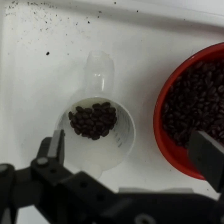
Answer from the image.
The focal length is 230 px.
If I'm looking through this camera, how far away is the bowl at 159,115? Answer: 25.7 centimeters
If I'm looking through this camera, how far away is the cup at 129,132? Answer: 28.7 centimeters
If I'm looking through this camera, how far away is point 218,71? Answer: 28.4 centimeters
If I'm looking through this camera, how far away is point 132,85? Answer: 30.5 centimeters
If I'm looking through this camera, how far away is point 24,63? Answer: 28.3 centimeters
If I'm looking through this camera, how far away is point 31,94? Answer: 29.5 centimeters
